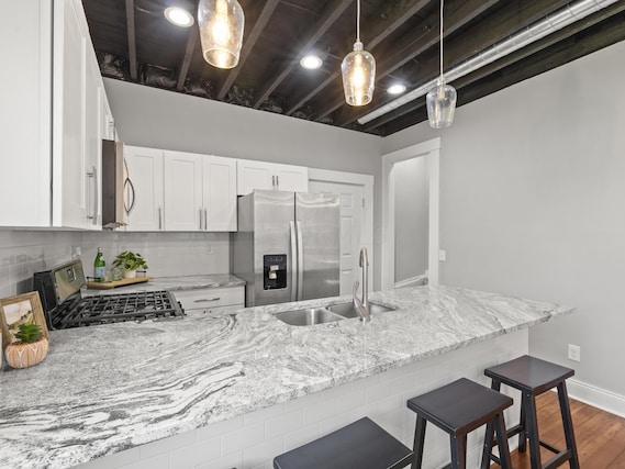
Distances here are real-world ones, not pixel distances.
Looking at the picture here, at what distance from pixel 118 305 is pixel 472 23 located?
3.28 m

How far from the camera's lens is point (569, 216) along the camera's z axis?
265cm

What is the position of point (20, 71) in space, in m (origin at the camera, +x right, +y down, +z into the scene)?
(-0.87, -0.48, 0.95)

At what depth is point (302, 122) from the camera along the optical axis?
13.7 ft

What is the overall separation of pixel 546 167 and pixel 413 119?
185cm

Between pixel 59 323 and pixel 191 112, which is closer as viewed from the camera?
pixel 59 323

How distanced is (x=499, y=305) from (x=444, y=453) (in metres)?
0.86

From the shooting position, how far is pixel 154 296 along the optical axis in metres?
2.33

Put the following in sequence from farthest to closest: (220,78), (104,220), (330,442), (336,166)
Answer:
1. (336,166)
2. (220,78)
3. (104,220)
4. (330,442)

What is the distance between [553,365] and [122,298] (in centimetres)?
274

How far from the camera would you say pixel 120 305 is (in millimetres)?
2008

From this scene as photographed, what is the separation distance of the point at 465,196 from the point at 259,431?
321 cm

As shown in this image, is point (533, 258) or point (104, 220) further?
point (533, 258)

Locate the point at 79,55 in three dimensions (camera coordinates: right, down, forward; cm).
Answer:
(-95, -73, 131)

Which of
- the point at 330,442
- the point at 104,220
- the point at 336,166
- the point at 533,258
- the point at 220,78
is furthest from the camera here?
the point at 336,166

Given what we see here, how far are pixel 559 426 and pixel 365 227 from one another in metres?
3.01

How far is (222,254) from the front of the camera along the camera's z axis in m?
3.65

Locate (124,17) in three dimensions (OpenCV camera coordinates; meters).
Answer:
(-1.46, -1.69, 2.49)

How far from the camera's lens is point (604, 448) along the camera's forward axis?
200 centimetres

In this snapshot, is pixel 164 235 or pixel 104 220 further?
pixel 164 235

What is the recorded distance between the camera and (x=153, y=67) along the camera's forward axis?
3226mm

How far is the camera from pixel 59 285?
189cm

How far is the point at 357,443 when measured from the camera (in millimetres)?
1113
